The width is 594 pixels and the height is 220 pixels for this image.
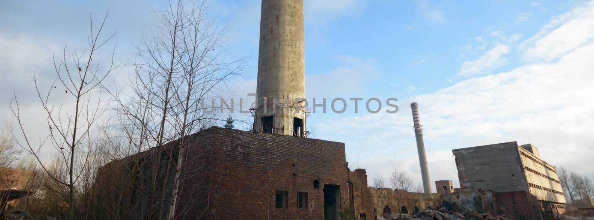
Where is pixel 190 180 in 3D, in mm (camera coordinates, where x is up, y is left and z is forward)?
(-2356, 3605, 10688)

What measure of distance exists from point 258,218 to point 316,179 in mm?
3216

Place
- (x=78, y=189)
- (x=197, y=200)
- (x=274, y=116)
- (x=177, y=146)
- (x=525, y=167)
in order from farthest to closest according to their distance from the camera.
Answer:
(x=525, y=167) → (x=274, y=116) → (x=197, y=200) → (x=78, y=189) → (x=177, y=146)

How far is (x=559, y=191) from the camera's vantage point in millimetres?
48677

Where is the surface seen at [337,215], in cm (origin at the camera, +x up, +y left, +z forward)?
(-450, -174, 1359)

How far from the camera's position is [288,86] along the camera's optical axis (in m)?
17.9

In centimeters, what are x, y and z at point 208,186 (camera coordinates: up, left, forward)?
(-234, 273, 976)

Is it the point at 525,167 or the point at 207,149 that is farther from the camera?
the point at 525,167

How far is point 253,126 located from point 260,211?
8.00 meters

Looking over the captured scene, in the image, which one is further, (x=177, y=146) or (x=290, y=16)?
(x=290, y=16)

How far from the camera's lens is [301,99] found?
1832 centimetres

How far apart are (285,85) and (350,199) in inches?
283

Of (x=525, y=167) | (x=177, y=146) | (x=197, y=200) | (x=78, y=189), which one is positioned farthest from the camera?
(x=525, y=167)

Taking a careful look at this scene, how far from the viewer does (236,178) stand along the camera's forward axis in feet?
34.0

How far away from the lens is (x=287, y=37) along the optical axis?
18713mm

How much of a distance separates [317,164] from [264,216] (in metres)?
3.37

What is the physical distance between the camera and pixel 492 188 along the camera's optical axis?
31.6 metres

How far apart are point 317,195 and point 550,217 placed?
27.2 metres

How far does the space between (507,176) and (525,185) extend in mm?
1564

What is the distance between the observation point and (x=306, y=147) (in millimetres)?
12909

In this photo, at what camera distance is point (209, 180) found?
9.87 meters

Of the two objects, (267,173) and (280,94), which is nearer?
(267,173)

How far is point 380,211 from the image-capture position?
62.3ft
